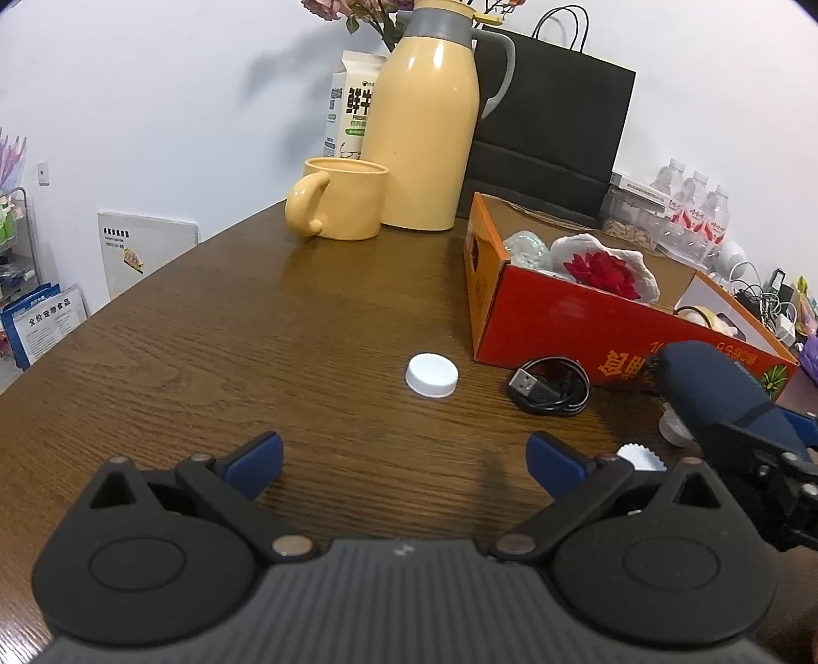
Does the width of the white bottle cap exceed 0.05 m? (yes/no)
No
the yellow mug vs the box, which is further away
The yellow mug
